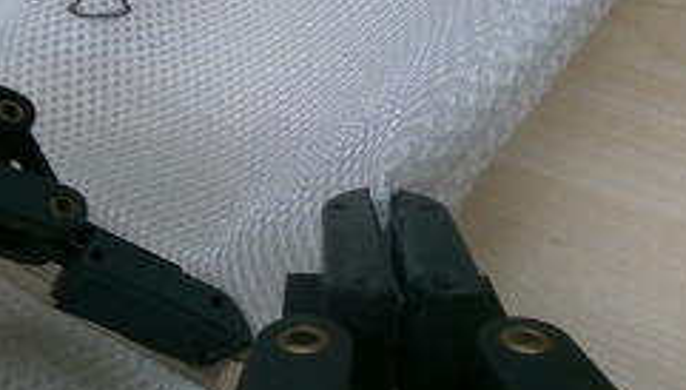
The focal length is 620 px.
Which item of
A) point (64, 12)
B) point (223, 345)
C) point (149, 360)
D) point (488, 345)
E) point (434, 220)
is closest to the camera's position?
point (488, 345)

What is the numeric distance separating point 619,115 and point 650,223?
0.116 feet

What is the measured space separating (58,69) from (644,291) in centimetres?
19.0

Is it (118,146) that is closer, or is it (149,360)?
(149,360)

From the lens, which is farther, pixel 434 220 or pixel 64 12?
pixel 64 12

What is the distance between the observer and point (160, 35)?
214 millimetres

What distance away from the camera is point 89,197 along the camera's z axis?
186 mm

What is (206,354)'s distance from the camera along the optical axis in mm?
120

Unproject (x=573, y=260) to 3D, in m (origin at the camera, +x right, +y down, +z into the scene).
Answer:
(0.060, 0.017, 0.163)

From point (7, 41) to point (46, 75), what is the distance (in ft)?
0.078

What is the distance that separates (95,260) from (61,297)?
0.010 m

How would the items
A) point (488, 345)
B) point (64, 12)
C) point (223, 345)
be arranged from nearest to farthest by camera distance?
point (488, 345), point (223, 345), point (64, 12)

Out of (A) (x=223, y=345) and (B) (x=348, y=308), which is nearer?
(B) (x=348, y=308)

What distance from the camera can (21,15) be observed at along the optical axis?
220 millimetres

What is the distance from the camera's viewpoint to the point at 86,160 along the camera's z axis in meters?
0.191

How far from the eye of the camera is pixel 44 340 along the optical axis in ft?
0.532

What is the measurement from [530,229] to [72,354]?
4.98 inches

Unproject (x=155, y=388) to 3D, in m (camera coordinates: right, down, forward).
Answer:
(-0.045, 0.047, 0.147)

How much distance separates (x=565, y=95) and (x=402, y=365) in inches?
5.32

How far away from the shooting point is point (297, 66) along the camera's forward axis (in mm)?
201

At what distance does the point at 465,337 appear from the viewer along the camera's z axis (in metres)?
0.074

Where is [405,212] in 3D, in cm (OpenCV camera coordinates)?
(1.0, 0.3, 9.6)

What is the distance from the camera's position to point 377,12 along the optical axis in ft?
0.680
